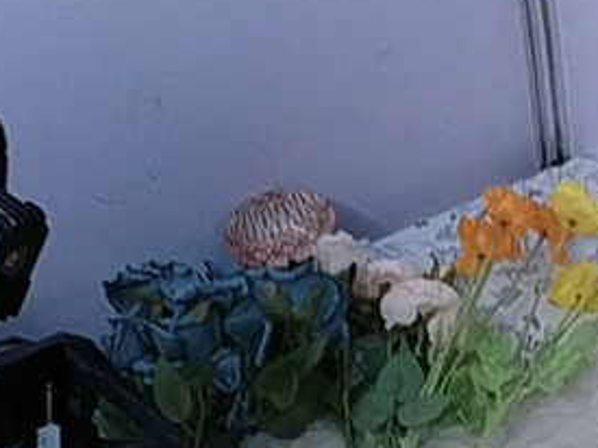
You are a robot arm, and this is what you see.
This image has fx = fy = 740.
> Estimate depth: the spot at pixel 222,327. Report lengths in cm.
56.8
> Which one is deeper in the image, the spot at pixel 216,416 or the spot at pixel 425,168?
spot at pixel 425,168
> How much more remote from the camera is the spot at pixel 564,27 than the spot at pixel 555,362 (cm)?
28.2
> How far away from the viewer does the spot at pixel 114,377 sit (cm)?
34.0
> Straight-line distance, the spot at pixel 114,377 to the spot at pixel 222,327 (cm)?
23.1
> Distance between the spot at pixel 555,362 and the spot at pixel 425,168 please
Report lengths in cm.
38.0
